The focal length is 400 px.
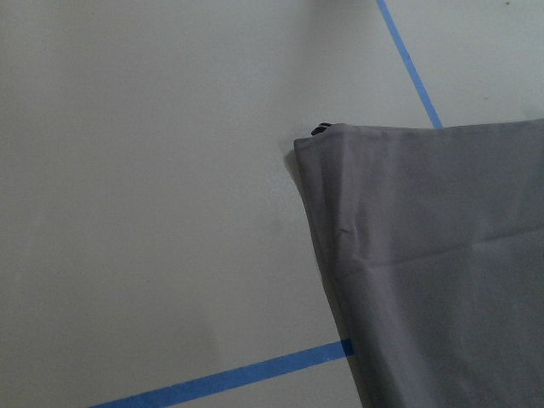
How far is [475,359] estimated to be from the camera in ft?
0.89

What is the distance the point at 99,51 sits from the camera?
30.2 centimetres

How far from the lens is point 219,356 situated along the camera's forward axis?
0.767ft

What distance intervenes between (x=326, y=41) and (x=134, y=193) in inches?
8.98

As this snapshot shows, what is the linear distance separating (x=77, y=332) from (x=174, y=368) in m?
0.06

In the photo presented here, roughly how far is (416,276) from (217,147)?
0.17m

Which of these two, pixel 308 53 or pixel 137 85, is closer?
pixel 137 85

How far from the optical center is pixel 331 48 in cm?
36.5

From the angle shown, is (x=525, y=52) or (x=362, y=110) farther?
(x=525, y=52)

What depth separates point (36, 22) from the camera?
29.8cm

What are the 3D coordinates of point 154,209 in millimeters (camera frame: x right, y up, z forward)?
(-78, -2, 261)

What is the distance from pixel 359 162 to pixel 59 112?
0.733 feet

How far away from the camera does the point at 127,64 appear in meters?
0.30

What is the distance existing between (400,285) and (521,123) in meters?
0.23

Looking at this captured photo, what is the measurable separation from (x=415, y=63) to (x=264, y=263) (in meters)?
0.26

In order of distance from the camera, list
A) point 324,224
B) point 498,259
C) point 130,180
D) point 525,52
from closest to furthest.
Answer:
point 130,180, point 324,224, point 498,259, point 525,52

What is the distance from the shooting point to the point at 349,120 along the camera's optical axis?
0.34 m

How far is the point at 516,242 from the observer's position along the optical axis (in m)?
0.32

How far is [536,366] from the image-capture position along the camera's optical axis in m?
0.28

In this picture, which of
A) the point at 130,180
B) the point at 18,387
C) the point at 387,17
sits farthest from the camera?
the point at 387,17

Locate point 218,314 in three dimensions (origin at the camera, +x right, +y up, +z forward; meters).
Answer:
(-0.033, -0.067, 0.244)

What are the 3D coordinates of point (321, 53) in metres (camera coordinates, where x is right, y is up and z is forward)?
(0.045, 0.139, 0.359)

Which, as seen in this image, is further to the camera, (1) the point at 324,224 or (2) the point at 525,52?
(2) the point at 525,52
